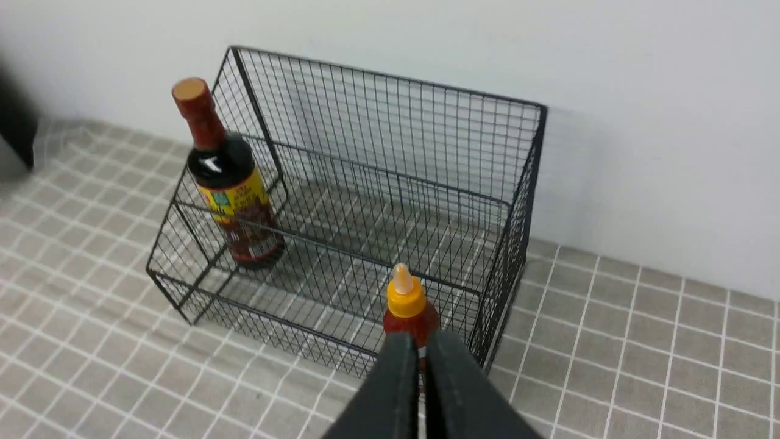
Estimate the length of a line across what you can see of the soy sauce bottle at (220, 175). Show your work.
Real size ≈ 6.4 cm
Edge pixels: (198, 186), (254, 160)
Size in the image = √((254 − 198)² + (186 − 160)²) = 62 px
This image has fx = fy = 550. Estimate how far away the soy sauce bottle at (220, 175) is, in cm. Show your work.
Distance from the camera = focal length × real size ÷ size in the image = 550 × 6.4 ÷ 62 = 56.8 cm
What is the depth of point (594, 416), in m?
0.58
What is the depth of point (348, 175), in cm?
80.0
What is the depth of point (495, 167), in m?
0.66
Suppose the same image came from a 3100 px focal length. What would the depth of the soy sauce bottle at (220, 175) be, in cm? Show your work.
Distance from the camera = focal length × real size ÷ size in the image = 3100 × 6.4 ÷ 62 = 320.0 cm
